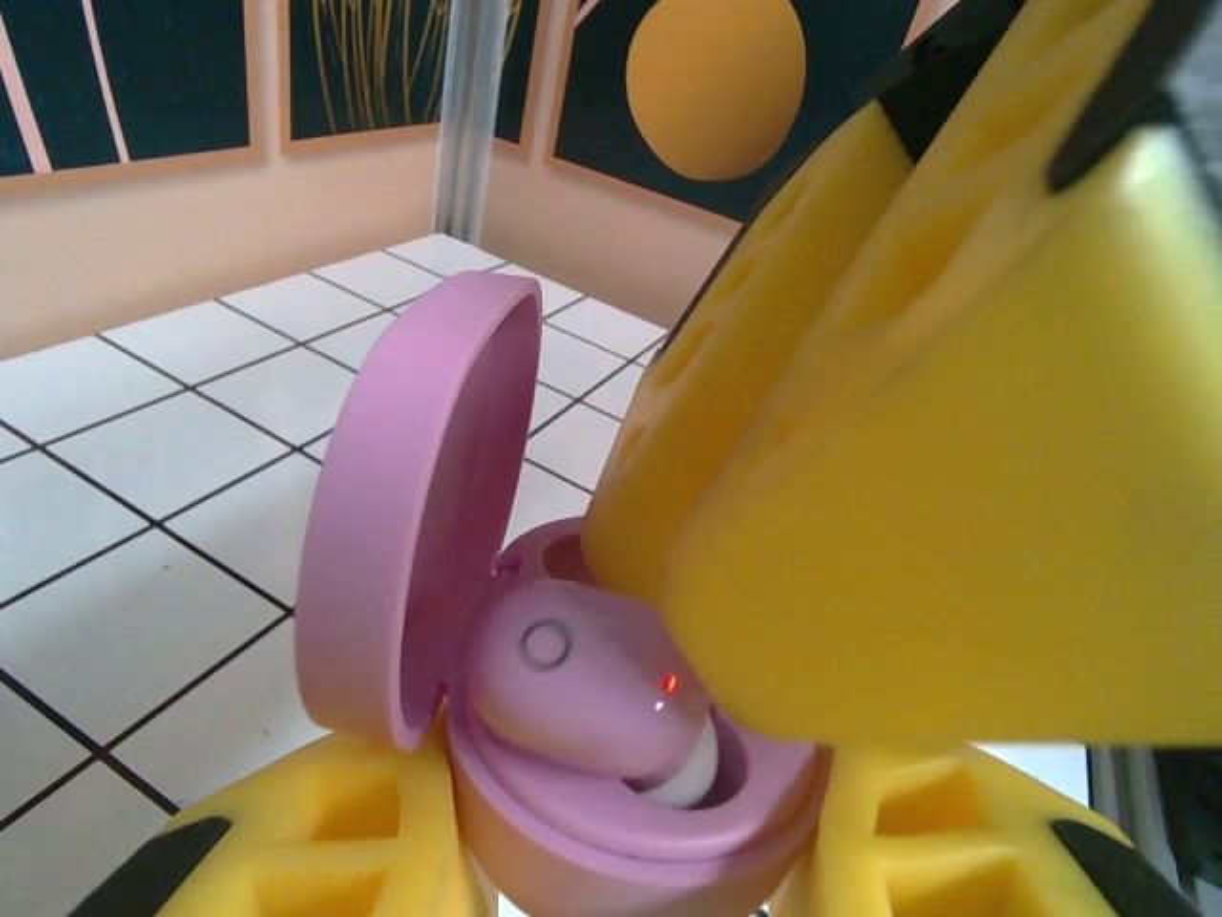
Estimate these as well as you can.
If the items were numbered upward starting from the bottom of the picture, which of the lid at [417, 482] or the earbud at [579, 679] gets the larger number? the lid
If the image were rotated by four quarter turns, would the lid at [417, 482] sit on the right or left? left
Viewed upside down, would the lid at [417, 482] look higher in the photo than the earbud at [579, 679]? no
